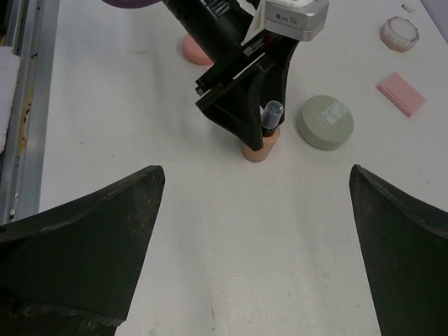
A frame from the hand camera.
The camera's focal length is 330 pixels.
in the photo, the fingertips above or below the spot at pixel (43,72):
below
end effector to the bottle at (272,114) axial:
170 millimeters
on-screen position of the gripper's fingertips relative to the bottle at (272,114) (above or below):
below
